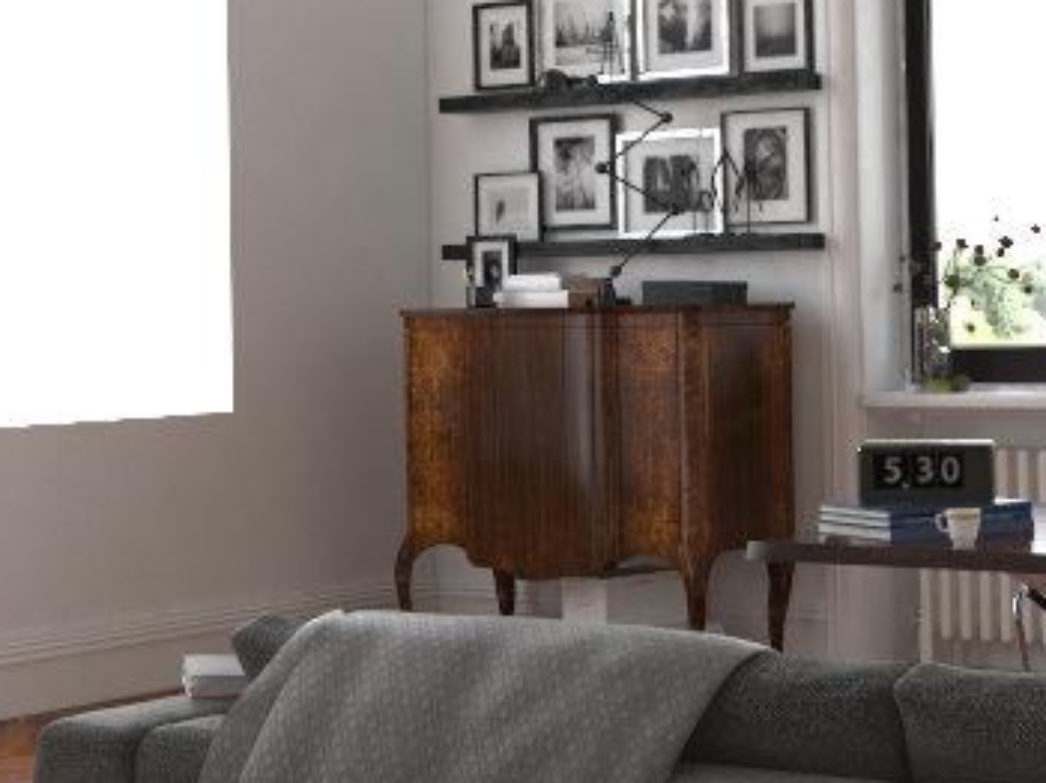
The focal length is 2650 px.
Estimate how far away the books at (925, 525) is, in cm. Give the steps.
Edge pixels: (818, 528), (1032, 520)
Actual size ≈ 43.1 cm
Apparent size = √((1032 - 818)² + (528 - 520)²) = 214 px
Depth = focal length × actual size / apparent size = 2650 × 43.1 / 214 = 533.7 cm
